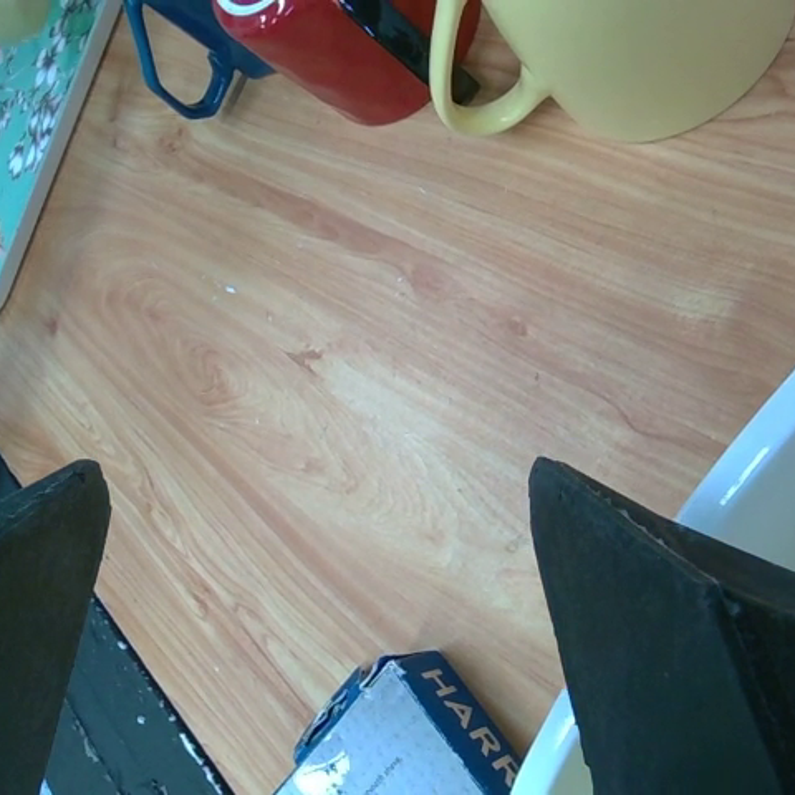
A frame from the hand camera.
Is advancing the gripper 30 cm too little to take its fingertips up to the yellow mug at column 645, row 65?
no
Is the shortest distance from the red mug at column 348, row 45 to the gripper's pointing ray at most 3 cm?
yes
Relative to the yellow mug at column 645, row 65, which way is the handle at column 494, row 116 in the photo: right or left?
left
